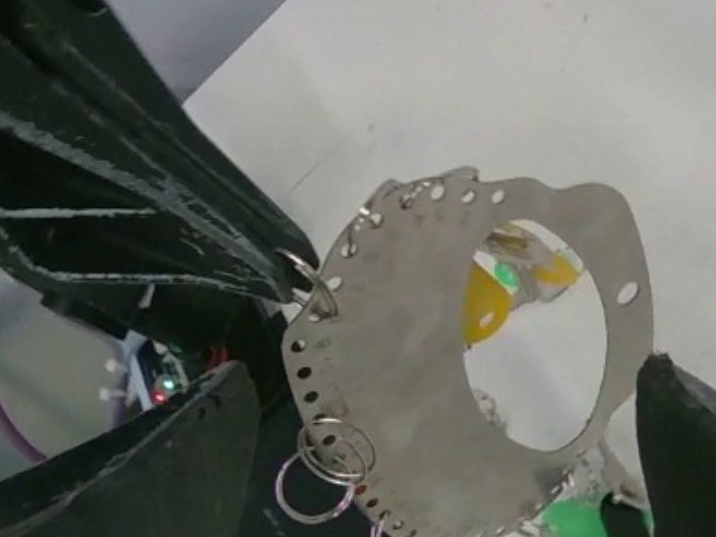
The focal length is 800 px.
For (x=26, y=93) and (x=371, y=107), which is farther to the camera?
(x=371, y=107)

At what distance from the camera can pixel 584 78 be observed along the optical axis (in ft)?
1.53

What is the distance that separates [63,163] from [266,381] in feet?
1.06

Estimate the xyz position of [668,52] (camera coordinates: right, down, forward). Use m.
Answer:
(0.177, -0.123, 0.435)

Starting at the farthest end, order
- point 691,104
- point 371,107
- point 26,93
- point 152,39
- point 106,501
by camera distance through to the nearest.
point 152,39 → point 371,107 → point 691,104 → point 26,93 → point 106,501

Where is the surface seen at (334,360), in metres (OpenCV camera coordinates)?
(-0.005, 0.023, 0.199)

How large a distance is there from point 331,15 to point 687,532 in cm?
60.7

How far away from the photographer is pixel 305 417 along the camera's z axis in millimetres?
198

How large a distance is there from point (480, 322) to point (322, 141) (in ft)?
1.29

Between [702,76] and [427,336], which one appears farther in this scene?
[702,76]

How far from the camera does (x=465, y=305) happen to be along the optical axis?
21.3cm

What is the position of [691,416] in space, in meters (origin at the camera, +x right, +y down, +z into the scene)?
(0.047, 0.021, 0.108)

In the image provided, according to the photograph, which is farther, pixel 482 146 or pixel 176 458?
pixel 482 146

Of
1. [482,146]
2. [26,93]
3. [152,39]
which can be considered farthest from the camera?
[152,39]

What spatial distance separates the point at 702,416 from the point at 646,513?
0.825ft

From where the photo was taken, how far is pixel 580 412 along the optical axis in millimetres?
372

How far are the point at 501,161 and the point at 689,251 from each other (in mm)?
139

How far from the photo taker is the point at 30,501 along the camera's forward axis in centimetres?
8.5

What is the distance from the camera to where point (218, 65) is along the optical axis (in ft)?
2.62

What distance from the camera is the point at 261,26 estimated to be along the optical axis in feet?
2.36

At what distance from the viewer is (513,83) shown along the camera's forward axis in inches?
19.61

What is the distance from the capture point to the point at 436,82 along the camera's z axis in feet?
1.79

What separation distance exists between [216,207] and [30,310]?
605mm
